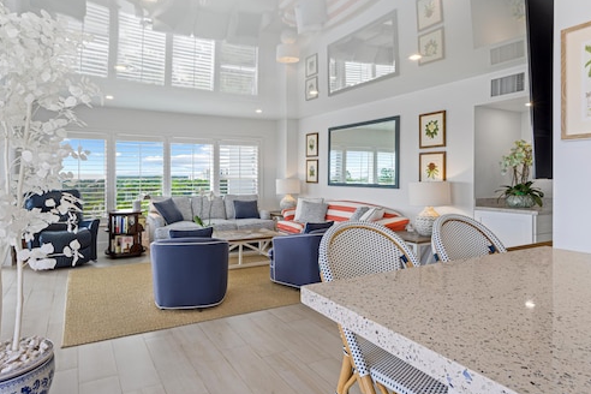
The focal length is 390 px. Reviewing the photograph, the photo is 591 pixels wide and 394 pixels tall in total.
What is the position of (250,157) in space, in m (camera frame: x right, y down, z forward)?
(-0.96, -0.83, 8.13)

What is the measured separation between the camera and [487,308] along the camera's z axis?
842 millimetres

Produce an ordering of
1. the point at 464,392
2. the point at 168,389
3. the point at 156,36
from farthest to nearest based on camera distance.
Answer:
the point at 156,36, the point at 168,389, the point at 464,392

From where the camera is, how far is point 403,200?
571cm

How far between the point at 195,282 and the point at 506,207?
335 centimetres

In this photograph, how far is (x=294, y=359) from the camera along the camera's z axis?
266 cm

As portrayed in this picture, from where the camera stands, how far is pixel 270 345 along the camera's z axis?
289 centimetres

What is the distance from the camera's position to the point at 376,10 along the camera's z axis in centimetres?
390

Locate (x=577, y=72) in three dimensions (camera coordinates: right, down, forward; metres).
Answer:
(1.18, -0.52, 1.65)

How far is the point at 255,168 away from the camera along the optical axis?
26.8 feet

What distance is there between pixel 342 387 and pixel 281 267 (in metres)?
2.96

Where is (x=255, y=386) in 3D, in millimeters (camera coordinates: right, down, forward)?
(-242, 1124, 2334)

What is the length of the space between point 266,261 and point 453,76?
11.3 feet

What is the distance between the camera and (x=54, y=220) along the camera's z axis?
1.83 metres

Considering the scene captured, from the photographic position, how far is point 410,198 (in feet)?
16.1

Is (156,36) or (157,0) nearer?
(157,0)

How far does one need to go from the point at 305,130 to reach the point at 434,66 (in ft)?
11.9

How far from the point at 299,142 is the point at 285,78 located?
207cm

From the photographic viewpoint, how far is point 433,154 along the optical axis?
17.0ft

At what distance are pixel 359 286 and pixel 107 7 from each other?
3.93 meters

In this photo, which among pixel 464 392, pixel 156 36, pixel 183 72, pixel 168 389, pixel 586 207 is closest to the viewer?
pixel 464 392

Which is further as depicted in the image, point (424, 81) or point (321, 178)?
point (321, 178)

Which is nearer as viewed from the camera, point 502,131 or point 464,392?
point 464,392
